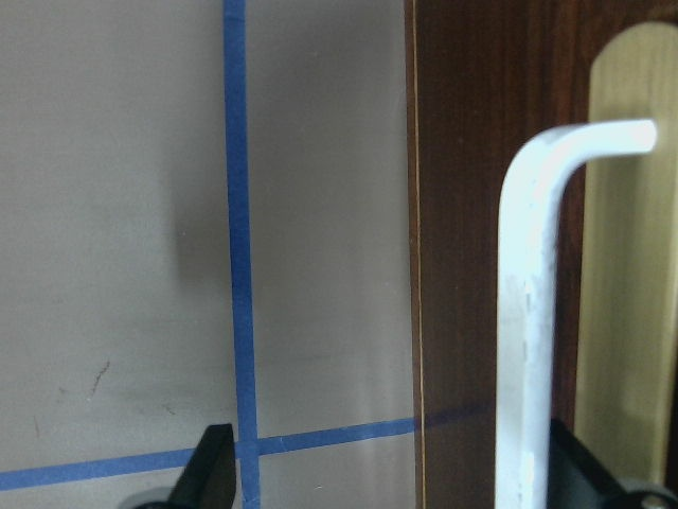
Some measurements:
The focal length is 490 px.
In this picture, the white bar handle at (524, 318) is left of the gripper or right?
Right
from the fingertips, is the pale strip at (637, 264) under 18cm away
True or false?
True
I'd like the distance from the camera to the white bar handle at (524, 318). Measure in centimeters. Round it.
About 12cm
